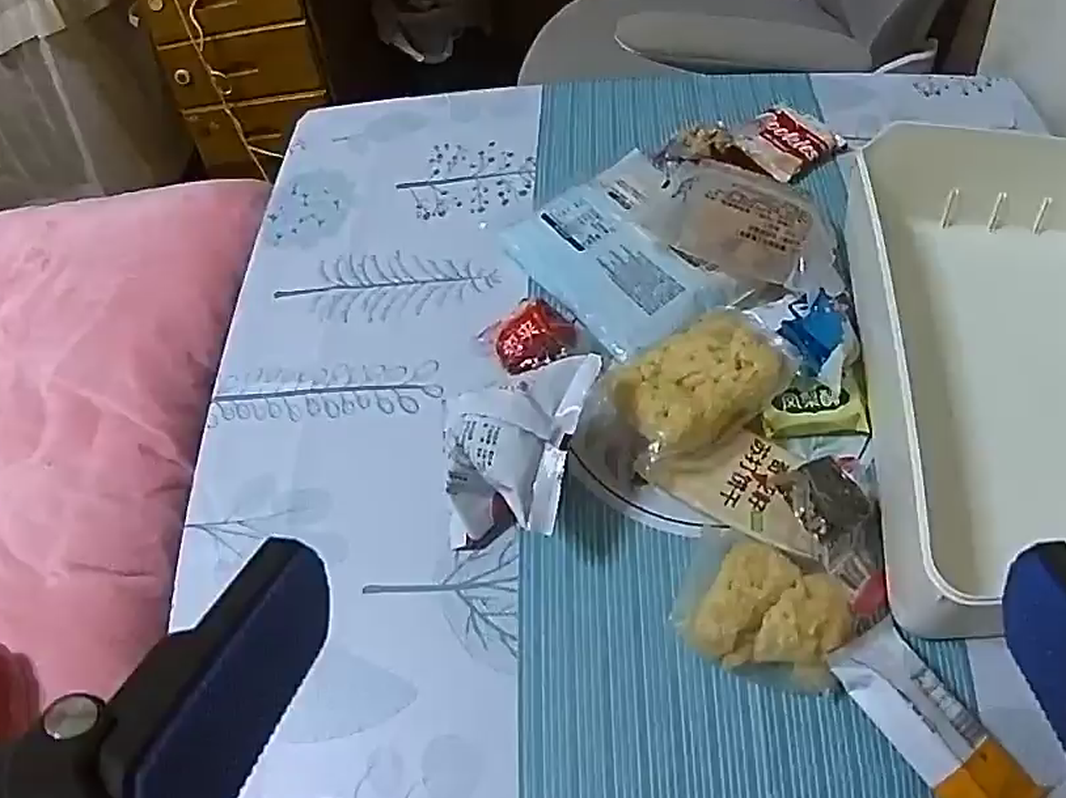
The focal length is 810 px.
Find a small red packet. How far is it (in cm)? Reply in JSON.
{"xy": [528, 336], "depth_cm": 45.1}
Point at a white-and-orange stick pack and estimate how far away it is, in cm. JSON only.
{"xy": [937, 724], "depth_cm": 31.4}
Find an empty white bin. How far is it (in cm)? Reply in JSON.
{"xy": [1054, 374], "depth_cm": 46.6}
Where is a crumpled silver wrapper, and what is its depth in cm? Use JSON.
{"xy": [503, 445], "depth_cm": 36.9}
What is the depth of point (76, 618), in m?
0.48
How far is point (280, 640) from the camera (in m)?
0.09
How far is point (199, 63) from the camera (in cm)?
125.6
